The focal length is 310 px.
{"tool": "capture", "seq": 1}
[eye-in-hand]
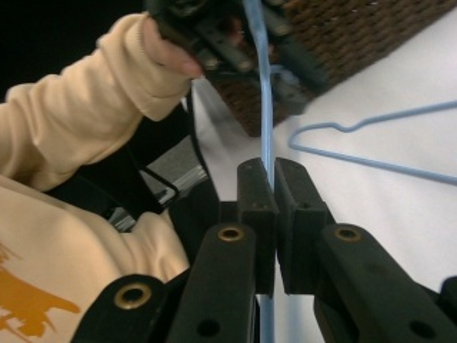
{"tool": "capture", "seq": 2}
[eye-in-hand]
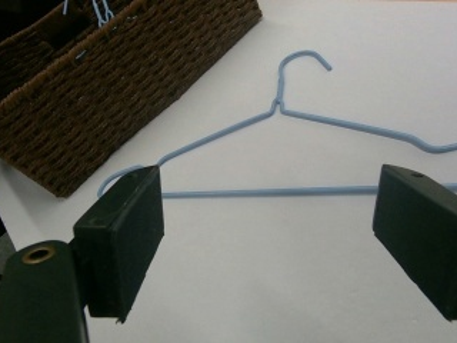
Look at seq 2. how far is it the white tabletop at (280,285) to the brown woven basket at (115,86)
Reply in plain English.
Best guess: 280 millimeters.
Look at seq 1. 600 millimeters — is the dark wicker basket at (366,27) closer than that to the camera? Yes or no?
Yes
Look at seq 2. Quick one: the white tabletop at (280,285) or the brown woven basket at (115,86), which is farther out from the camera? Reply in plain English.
The brown woven basket, it's more distant.
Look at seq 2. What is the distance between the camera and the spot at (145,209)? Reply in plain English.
About 87 millimeters.
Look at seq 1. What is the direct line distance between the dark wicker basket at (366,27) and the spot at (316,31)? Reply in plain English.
Around 59 millimeters, point to point.
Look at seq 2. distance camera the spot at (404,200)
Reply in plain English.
Its depth is about 85 millimeters.
